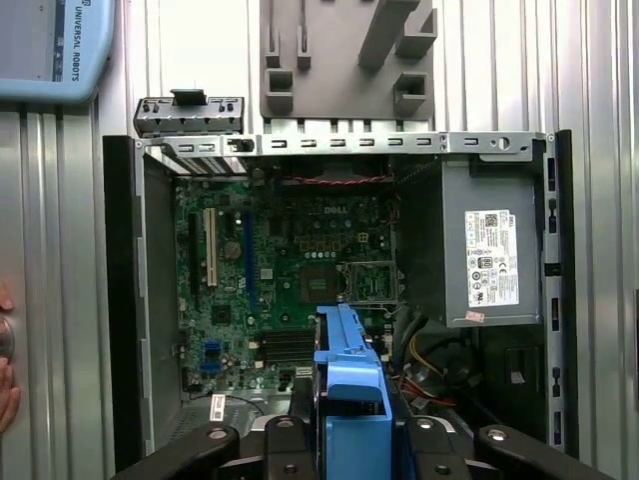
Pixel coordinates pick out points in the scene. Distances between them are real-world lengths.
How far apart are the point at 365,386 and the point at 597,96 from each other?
54.7 cm

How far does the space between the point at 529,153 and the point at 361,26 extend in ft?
0.88

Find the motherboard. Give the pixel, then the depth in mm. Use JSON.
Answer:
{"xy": [291, 269], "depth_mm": 449}

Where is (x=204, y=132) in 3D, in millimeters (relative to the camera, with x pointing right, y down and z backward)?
(-98, -96, -335)

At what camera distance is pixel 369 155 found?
1.014 feet

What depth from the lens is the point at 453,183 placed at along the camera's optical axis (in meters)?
0.32

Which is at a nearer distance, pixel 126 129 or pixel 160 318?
pixel 160 318

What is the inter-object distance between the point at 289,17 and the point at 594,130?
0.40 metres

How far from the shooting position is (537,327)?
329 millimetres

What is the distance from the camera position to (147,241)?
0.30 meters

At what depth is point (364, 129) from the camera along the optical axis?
18.69 inches

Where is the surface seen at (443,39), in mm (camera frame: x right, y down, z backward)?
(152, -251, -478)

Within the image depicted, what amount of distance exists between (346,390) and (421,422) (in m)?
0.03

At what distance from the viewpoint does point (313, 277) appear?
0.45 meters

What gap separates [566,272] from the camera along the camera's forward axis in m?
0.31

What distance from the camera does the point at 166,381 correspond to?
1.295ft

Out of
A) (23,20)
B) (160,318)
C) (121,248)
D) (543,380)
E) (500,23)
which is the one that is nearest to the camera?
(121,248)

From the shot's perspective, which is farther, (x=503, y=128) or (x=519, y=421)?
(x=503, y=128)
